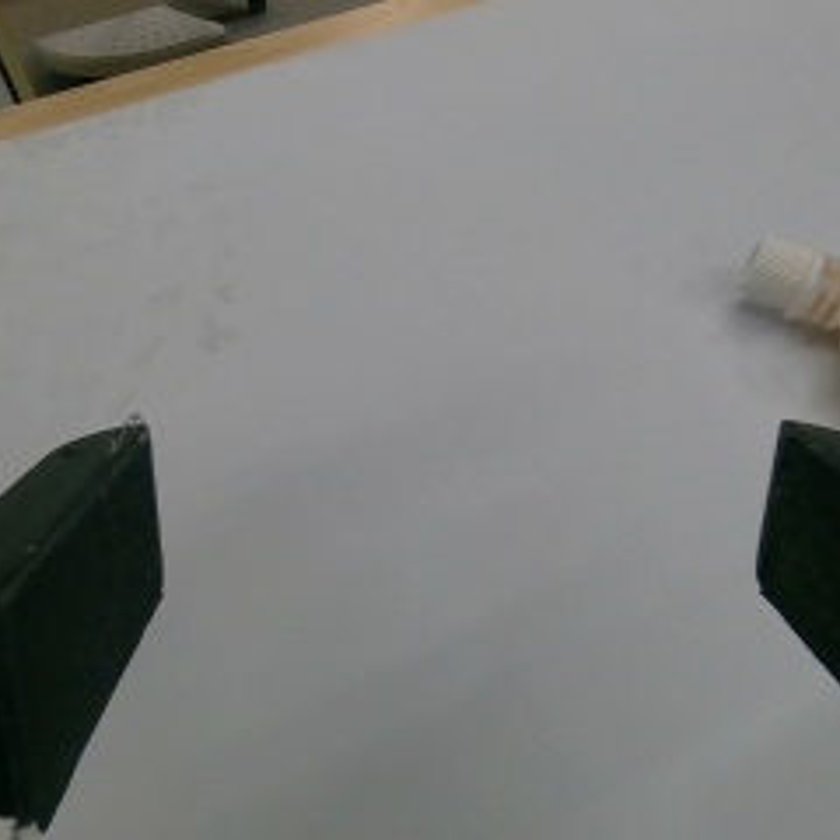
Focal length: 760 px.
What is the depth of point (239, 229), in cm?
27.6
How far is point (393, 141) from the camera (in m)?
0.307
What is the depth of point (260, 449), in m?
0.205
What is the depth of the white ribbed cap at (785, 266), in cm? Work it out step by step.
Physical size ≈ 1.9 cm
Edges: (773, 309), (793, 242)
Apparent size = √((793 − 773)² + (309 − 242)²) = 70 px
Depth = focal length × physical size / apparent size = 760 × 1.9 / 70 = 20.6 cm
